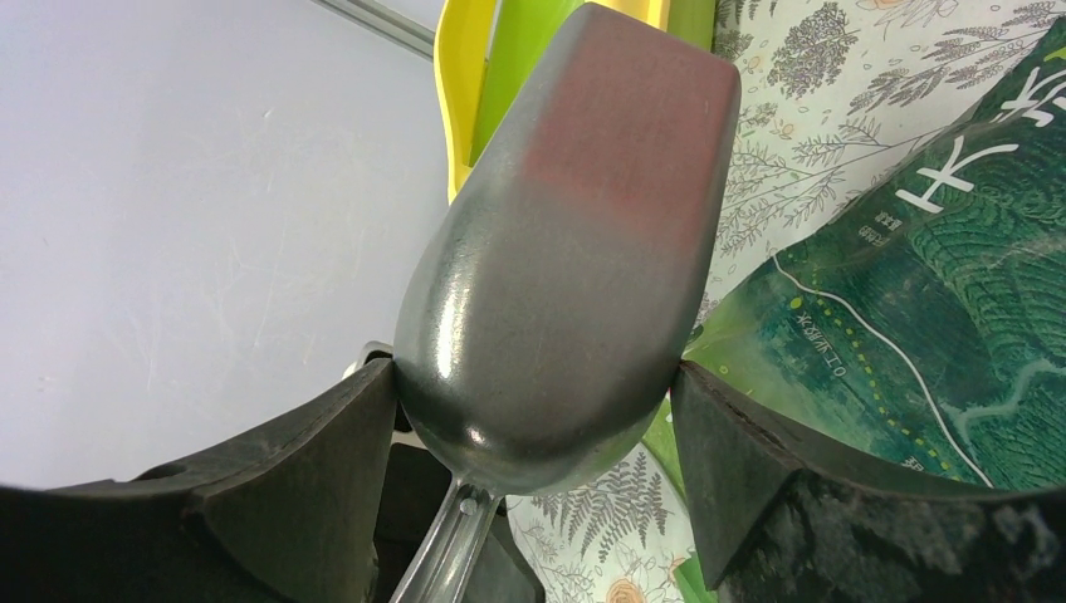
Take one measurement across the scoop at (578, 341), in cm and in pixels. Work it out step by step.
Physical size ≈ 6.7 cm
Endpoints: (419, 261), (668, 386)
Size in pixels = √((668 − 419)² + (386 − 261)²) = 279 px
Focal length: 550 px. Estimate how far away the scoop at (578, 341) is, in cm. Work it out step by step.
Depth = focal length × physical size ÷ size in pixels = 550 × 6.7 ÷ 279 = 13.2 cm
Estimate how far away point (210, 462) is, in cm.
7.9
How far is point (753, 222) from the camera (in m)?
0.352
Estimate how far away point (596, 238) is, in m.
0.124
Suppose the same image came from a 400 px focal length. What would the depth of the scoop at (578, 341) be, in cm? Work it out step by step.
Depth = focal length × physical size ÷ size in pixels = 400 × 6.7 ÷ 279 = 9.6 cm
